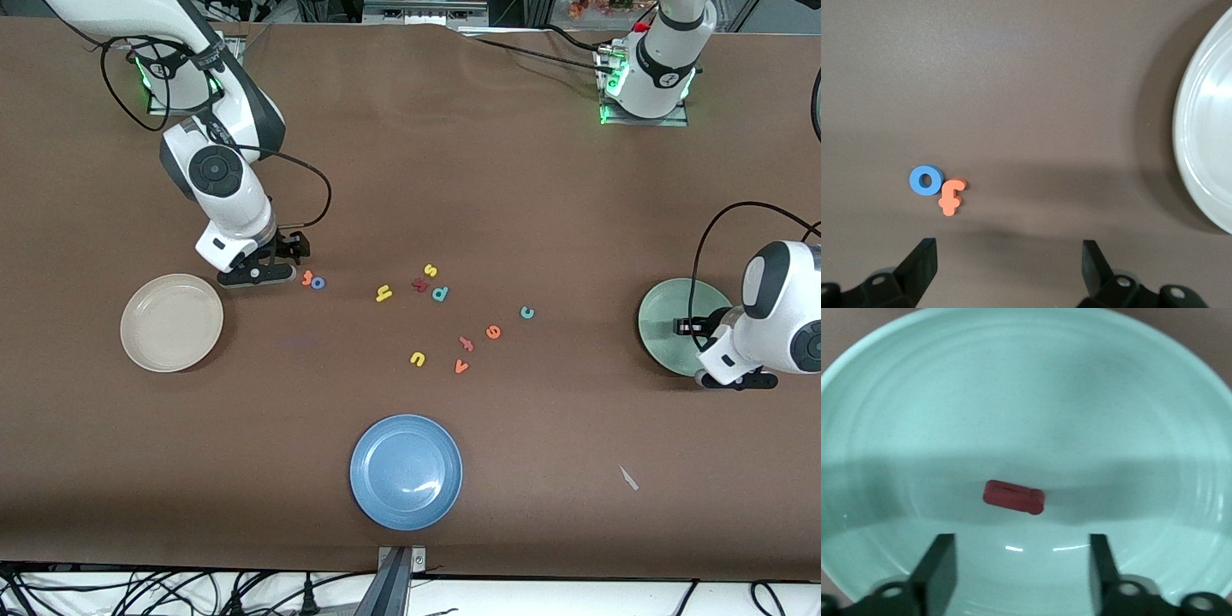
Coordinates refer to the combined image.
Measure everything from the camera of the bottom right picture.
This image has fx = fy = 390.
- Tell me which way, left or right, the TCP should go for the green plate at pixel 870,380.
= left
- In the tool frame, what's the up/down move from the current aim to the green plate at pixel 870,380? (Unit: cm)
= up: 7.3
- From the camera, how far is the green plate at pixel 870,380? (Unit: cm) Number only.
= 14.8
